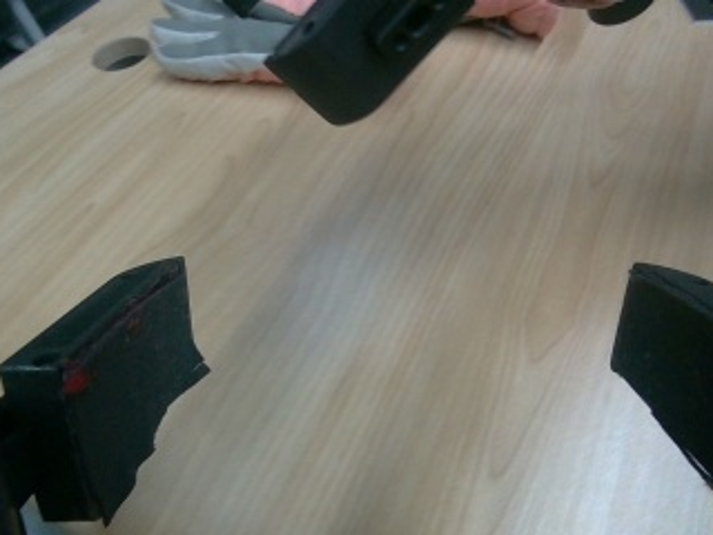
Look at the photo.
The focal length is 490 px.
From the viewpoint of this photo, the point at 604,464 is 206 mm away.
In this photo, of the point at 535,179 and the point at 241,455, the one closer to the camera is the point at 241,455.
Judging by eye, the point at 480,228 is 281 mm from the camera.
Judging by eye, the point at 464,248 is 274 mm from the camera.
The range from the camera to the point at 228,121 is 351 mm.
